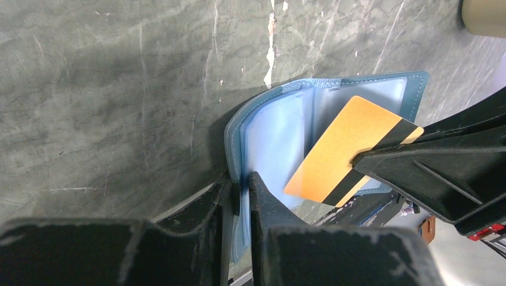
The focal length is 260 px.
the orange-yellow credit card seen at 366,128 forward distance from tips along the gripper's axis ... 3 centimetres
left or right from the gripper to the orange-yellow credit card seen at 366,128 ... Right
